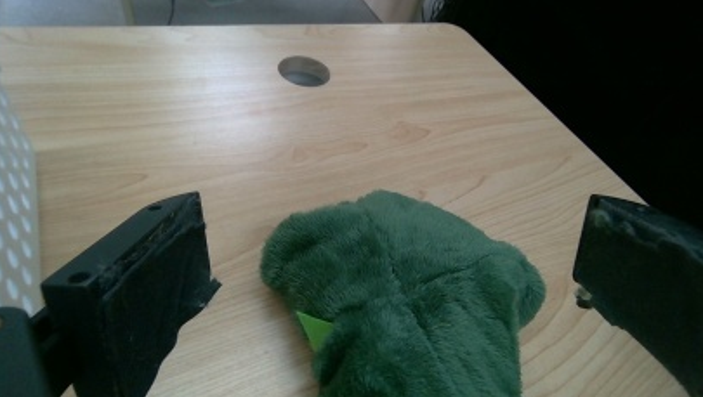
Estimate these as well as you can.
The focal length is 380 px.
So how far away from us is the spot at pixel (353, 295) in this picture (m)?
0.166

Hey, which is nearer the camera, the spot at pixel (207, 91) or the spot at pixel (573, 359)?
spot at pixel (573, 359)

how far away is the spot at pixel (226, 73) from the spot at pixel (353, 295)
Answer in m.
0.251

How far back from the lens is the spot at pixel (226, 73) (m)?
0.331

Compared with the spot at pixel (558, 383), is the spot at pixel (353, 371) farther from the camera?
no

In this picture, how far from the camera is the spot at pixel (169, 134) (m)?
0.272

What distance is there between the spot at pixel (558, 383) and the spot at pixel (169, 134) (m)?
0.301

